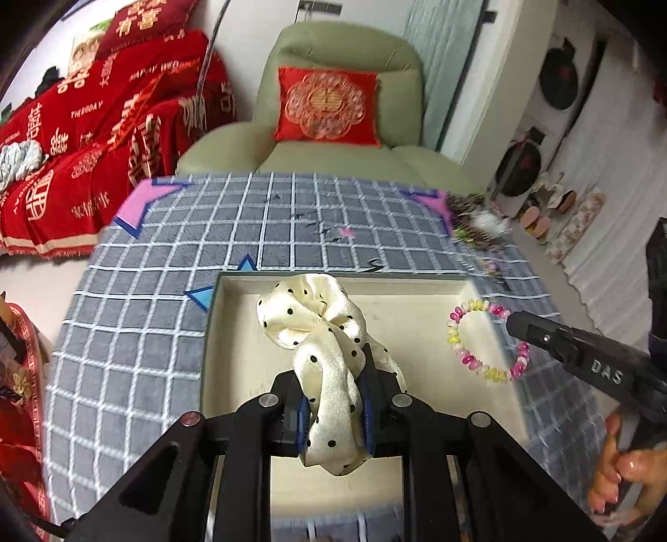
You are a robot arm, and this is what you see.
[request] depth of the point at 161,186
Give it in inches. Return JSON.
[reply] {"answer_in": 14.6}
[request] Let me know the depth of the point at 255,421. Give it in inches. Return JSON.
[reply] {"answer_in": 2.5}
[request] More than 9 inches between the camera and the point at 510,303? Return JSON.
[reply] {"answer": true}
